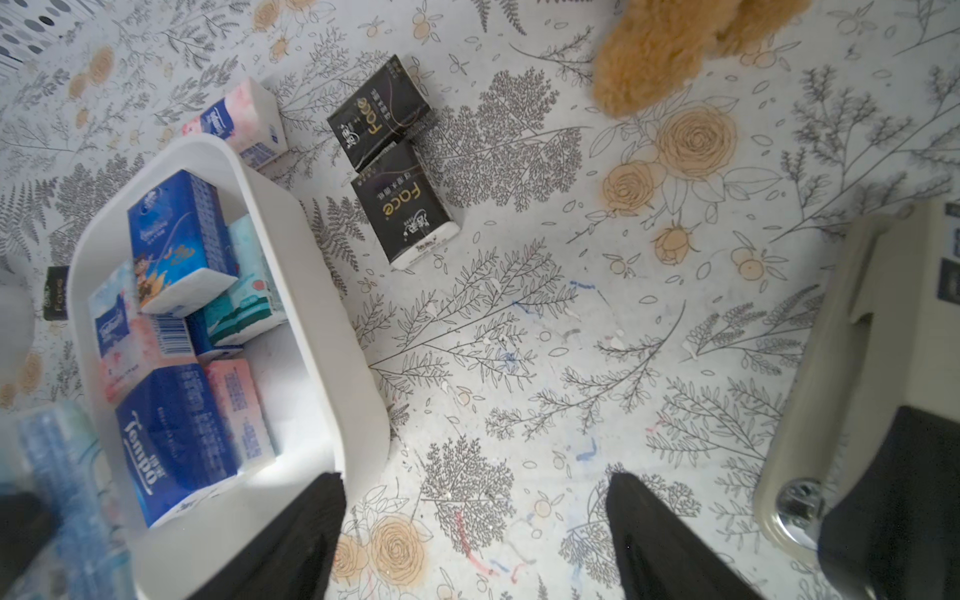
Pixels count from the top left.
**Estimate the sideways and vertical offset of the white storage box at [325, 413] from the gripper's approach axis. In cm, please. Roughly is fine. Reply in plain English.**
In the end effector's frame, pointing the fingers straight at the white storage box at [325, 413] calls for a shift of 7 cm to the left and 3 cm down.

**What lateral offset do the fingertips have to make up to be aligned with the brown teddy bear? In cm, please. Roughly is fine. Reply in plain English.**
The left/right displacement of the brown teddy bear relative to the tool tip is 9 cm to the right.

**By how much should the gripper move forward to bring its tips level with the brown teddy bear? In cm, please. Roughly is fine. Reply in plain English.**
The remaining forward travel before the fingers are even with the brown teddy bear is 13 cm.

